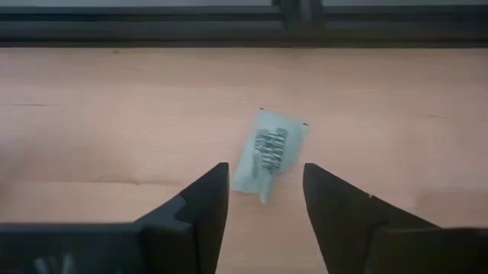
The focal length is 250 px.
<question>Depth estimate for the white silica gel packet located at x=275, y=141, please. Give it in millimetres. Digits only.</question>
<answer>162</answer>
